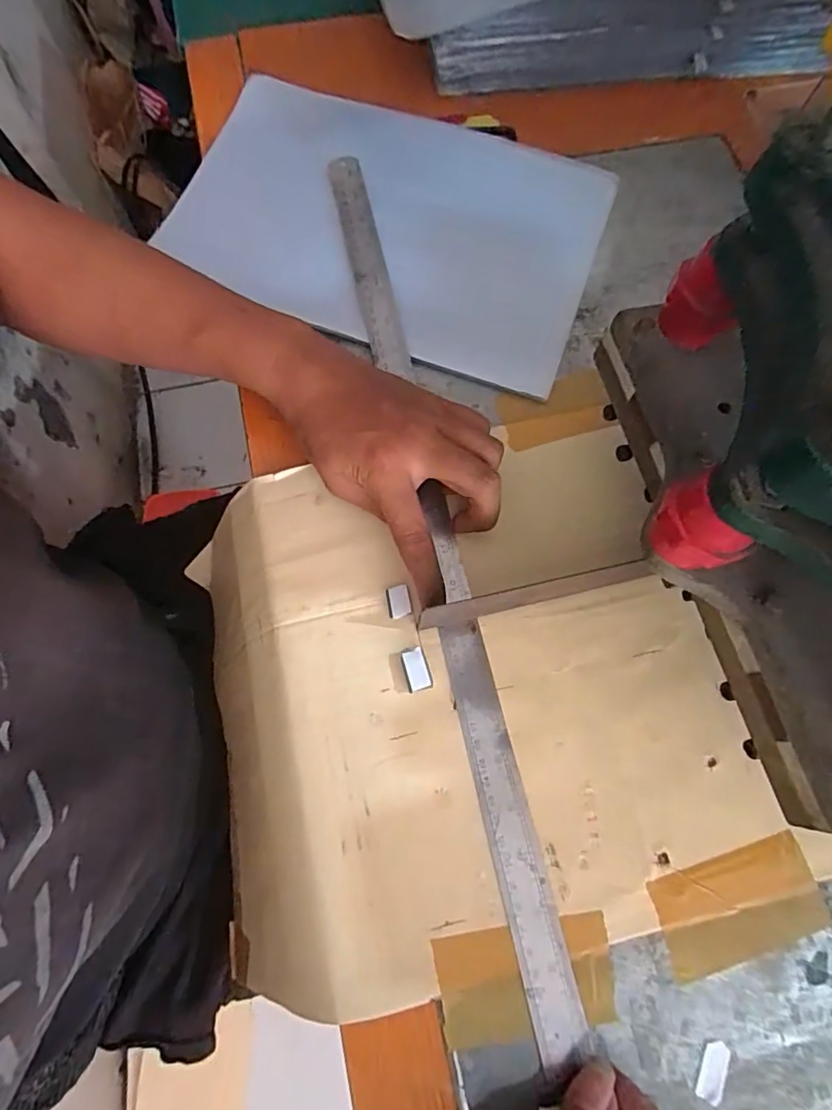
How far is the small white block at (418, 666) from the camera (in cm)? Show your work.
Edges: (408, 649), (421, 691)
Physical size ≈ 2.6 cm
Apparent size = √((421 − 408)² + (691 − 649)²) = 44 px
Focal length ≈ 530 px
Depth = focal length × physical size ÷ apparent size = 530 × 2.6 ÷ 44 = 31.3 cm
